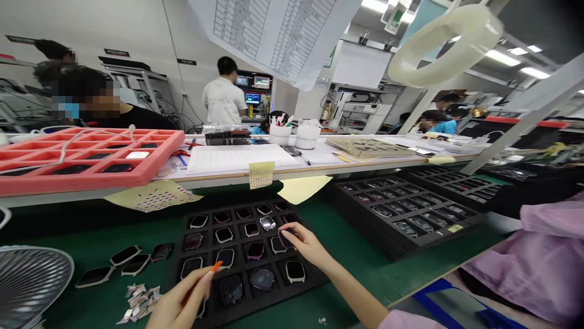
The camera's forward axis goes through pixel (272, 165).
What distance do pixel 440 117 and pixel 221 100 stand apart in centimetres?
239.8

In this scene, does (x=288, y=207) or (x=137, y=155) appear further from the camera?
(x=288, y=207)

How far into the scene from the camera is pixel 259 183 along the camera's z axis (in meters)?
0.411

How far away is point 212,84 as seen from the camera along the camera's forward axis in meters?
1.399

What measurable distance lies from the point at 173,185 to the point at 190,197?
0.248 ft

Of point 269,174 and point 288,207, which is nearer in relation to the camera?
point 269,174

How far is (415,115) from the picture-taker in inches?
39.70

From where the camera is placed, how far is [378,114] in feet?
3.606

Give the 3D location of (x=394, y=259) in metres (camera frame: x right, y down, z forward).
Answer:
(0.323, 0.330, 0.385)

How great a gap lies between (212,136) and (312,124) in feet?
1.227

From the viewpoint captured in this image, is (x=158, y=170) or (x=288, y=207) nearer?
(x=158, y=170)

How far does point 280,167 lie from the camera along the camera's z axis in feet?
1.411

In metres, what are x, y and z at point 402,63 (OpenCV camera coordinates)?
(0.259, -0.270, 0.291)

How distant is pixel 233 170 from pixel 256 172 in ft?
0.202

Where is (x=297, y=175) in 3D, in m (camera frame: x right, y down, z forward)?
(0.076, 0.042, 0.451)

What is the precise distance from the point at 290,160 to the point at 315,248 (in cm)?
29.5

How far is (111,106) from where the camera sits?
81.7 cm

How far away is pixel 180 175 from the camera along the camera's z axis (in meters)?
0.332

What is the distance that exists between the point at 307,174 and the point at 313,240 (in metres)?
0.232

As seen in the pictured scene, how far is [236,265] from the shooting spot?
33.2cm

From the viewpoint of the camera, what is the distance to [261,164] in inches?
13.99
